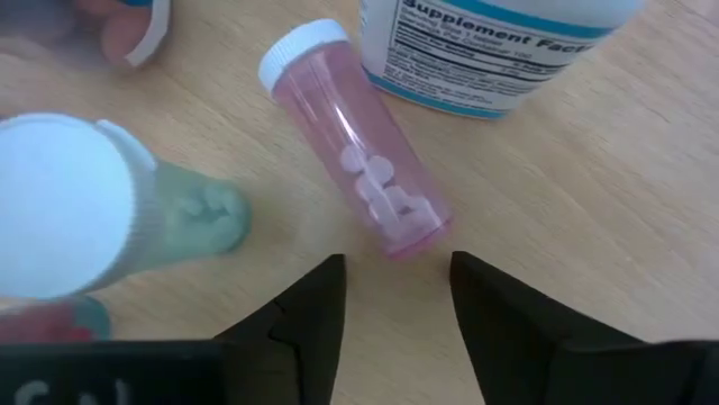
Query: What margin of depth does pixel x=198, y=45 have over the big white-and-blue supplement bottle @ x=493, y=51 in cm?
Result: 4.2 cm
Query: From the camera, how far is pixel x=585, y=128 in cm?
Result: 11.4 cm
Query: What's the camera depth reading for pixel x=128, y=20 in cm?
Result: 9.2 cm
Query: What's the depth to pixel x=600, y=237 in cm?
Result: 11.2 cm
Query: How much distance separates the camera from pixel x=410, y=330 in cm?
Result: 11.0 cm
